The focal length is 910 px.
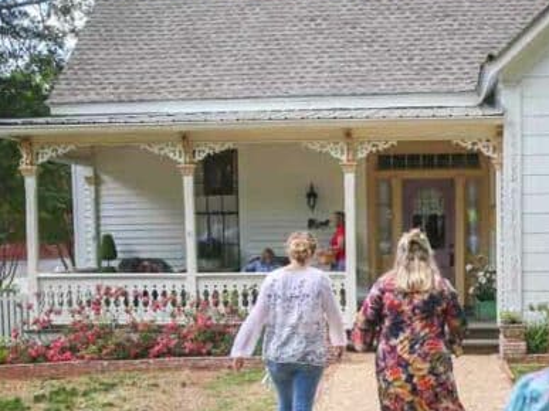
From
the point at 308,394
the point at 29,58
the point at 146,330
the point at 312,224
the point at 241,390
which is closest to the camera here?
the point at 308,394

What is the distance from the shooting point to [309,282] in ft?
20.9

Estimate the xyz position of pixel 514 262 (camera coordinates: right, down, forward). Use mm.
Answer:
(3365, 798, 12523)

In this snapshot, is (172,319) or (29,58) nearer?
(172,319)

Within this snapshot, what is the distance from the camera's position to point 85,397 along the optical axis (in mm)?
10860

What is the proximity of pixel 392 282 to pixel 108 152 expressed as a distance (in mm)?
12691

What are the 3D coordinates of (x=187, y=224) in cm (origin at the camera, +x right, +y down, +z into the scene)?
(-131, 31, 1444)

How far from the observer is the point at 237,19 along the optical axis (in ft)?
63.8

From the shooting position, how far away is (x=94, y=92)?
696 inches

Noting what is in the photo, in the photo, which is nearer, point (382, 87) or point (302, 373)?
point (302, 373)

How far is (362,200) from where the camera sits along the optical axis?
53.0 ft

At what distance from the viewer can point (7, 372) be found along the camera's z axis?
12.9m

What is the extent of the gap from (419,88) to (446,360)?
38.2 ft

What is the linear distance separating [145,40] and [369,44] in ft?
14.9

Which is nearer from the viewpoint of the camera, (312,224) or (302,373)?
(302,373)

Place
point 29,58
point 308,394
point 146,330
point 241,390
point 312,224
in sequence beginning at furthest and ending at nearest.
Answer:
point 29,58
point 312,224
point 146,330
point 241,390
point 308,394

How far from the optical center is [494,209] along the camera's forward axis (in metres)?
15.2

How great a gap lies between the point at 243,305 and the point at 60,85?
20.3ft

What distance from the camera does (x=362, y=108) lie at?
16242 millimetres

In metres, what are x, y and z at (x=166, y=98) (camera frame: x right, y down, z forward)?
(-1.92, -1.93, 17.40)

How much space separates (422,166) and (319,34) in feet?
13.3

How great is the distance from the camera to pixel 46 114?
2623cm

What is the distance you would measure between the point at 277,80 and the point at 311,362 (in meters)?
11.6
